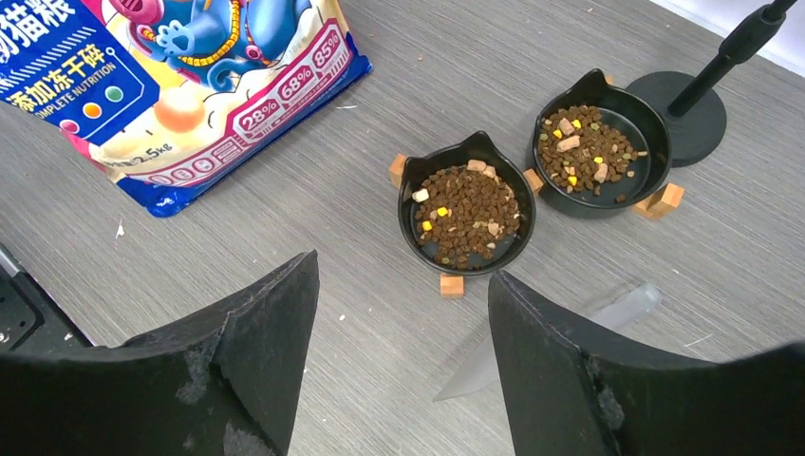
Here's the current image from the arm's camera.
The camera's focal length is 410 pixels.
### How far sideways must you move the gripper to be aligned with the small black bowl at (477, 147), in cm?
right: 7.2 centimetres

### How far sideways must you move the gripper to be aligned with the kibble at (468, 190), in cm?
right: 6.4 centimetres

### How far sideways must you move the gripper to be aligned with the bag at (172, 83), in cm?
left: 18.5 centimetres

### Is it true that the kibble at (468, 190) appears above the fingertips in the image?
yes

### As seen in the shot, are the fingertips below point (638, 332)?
no

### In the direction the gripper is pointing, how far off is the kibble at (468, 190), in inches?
about 8.0 inches

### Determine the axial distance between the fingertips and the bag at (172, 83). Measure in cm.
about 21.7 centimetres

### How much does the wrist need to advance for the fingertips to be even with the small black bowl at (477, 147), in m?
about 0.231 metres

